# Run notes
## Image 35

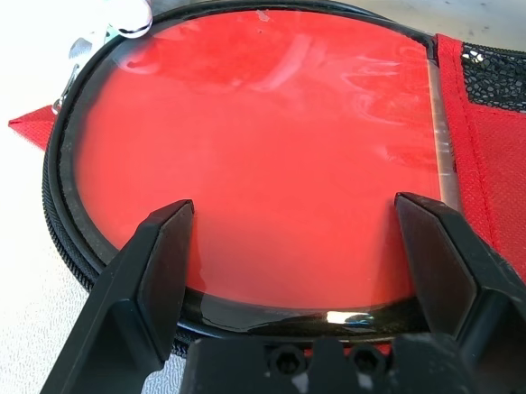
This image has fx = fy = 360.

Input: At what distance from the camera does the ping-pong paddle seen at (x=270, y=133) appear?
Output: about 5.5 inches
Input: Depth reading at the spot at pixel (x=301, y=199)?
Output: about 4.9 inches
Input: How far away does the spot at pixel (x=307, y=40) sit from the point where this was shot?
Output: about 6.7 inches
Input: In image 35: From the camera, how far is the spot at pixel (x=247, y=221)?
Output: about 4.7 inches
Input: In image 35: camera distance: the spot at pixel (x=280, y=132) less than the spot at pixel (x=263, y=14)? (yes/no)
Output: yes
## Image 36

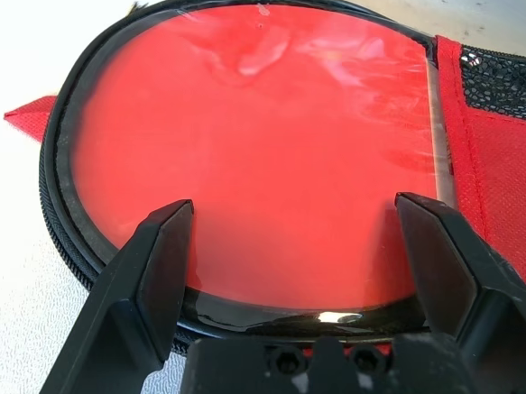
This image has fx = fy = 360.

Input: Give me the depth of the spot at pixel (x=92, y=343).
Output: about 2.6 inches
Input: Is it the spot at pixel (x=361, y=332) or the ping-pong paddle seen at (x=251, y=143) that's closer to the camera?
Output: the spot at pixel (x=361, y=332)
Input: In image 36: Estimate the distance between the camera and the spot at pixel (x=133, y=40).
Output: about 6.3 inches
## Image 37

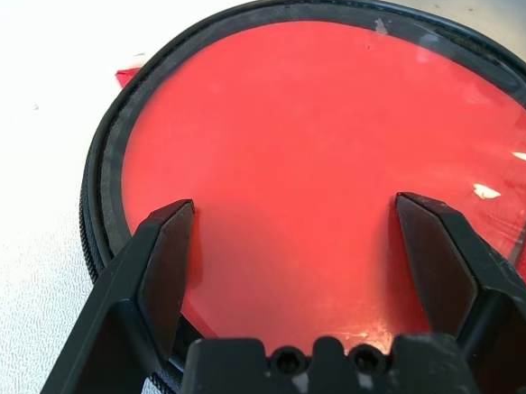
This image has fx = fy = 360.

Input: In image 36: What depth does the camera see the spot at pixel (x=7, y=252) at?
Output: about 4.7 inches
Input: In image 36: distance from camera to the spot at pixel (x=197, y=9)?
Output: about 6.9 inches
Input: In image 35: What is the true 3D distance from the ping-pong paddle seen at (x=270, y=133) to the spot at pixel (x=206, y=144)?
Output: about 1.0 inches
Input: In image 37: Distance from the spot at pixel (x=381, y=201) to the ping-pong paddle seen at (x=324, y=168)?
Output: about 0.9 inches
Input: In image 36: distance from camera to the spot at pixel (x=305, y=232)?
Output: about 4.7 inches
